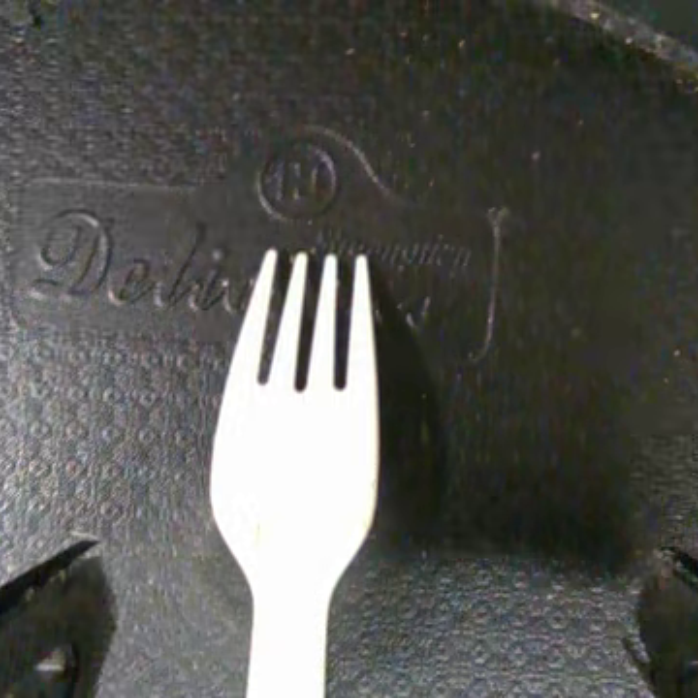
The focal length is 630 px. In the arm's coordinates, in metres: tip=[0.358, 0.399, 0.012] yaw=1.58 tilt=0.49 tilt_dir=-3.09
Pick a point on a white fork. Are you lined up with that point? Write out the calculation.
White fork: pixel (293, 472)
Going straight down, the gripper lands at: (377, 555)
Gap right in the image ≈ -0.014 m
Gap up in the image ≈ 0.015 m
Image right, in the arm's axes = (cos(yaw), sin(yaw)) = (cos(1.58), sin(1.58)) = (-0.009, 1.000)
Image up, in the arm's axes = (-sin(yaw), cos(yaw)) = (-1.000, -0.009)
Move = gap right * image right + gap up * image up = -0.014 * (-0.009, 1.000) + 0.015 * (-1.000, -0.009) = (-0.015, -0.014) m
Goal = tip + move = (0.358, 0.399) + (-0.015, -0.014) = (0.343, 0.385) m
Distance to move = sqrt((-0.015)^2 + (-0.014)^2) = 0.021 m
Lined up (within 0.02 m)? 0.021 >= 0.02, so no
